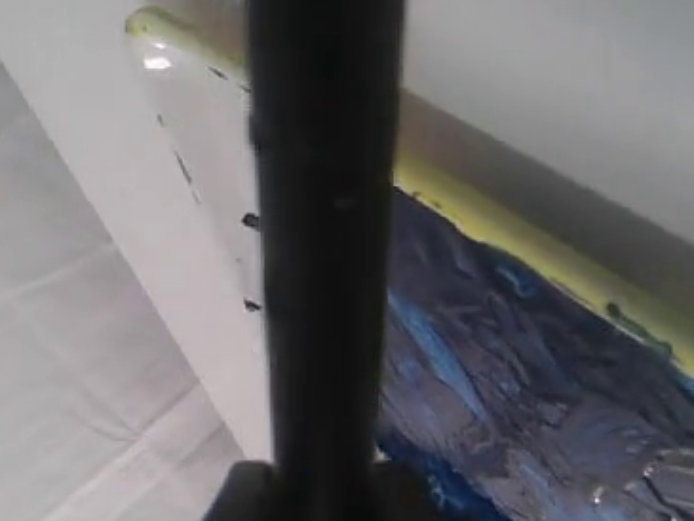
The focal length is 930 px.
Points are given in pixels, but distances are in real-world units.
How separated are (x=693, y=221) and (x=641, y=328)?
0.056ft

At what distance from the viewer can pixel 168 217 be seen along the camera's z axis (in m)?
0.412

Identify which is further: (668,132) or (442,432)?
(442,432)

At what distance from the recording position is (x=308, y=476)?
0.098m

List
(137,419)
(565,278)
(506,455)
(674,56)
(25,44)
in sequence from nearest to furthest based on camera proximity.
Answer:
(674,56)
(565,278)
(506,455)
(25,44)
(137,419)

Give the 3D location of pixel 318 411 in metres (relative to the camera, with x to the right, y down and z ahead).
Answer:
(-0.003, 0.015, 0.093)

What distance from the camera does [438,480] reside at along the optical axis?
0.322 m

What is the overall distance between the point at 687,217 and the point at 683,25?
0.103 feet

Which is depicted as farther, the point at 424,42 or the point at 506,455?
the point at 506,455

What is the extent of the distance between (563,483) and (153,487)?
2.005 feet

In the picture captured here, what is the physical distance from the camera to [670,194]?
0.448 ft

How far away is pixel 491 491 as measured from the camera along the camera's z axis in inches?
10.99

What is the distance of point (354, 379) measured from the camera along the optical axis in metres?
0.092

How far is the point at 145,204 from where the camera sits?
16.98 inches

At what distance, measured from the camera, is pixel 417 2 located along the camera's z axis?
15.6cm

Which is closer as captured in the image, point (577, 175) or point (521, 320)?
point (577, 175)

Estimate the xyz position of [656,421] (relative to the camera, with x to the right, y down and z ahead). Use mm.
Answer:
(56, 29, 173)

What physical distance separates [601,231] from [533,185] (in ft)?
0.048

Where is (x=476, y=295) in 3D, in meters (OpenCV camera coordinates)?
(0.027, 0.008, 0.200)

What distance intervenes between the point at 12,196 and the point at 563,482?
45.1 centimetres

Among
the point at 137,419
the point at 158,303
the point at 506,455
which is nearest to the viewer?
the point at 506,455

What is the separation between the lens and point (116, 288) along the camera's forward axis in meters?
0.665

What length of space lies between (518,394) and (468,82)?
0.085 m
